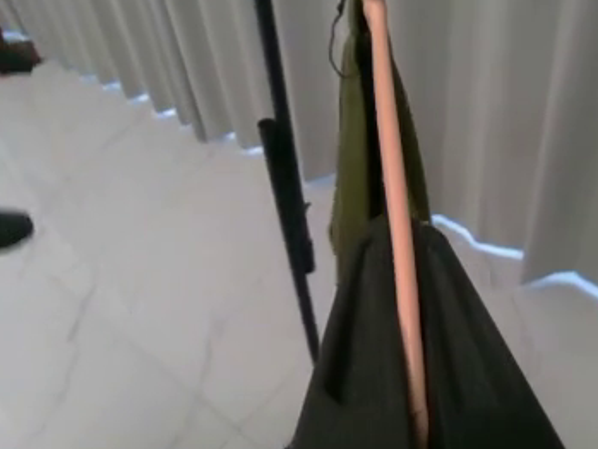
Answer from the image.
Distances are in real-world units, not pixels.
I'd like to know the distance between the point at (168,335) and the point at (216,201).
1.8 feet
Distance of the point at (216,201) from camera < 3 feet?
nope
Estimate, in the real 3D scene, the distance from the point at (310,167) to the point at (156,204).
1.8 feet
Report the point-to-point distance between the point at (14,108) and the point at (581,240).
8.0 feet
